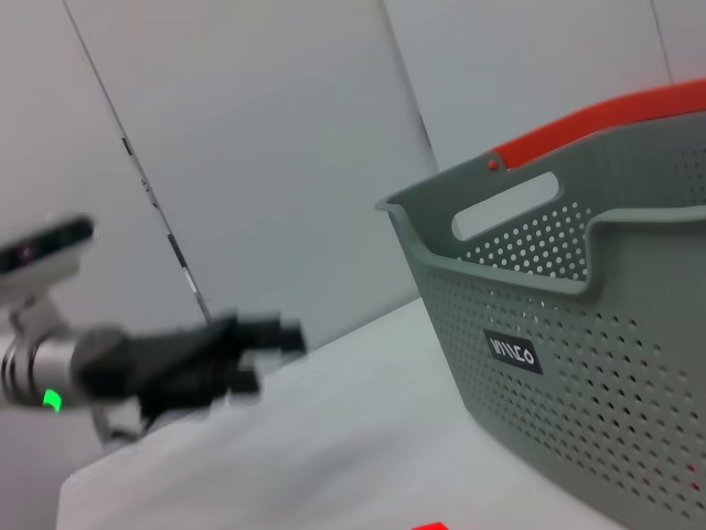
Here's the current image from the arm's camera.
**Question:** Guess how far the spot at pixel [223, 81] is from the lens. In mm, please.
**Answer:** I'd estimate 834 millimeters.

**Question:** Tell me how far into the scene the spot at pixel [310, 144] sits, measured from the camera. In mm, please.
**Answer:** Roughly 880 millimeters.

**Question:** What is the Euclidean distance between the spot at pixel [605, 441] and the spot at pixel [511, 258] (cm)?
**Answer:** 26.5 centimeters

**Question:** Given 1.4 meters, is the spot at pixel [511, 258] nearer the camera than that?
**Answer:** Yes.

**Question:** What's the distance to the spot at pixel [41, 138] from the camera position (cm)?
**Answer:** Maybe 78.0 centimeters.

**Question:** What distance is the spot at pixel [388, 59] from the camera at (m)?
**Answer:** Around 0.900 meters.

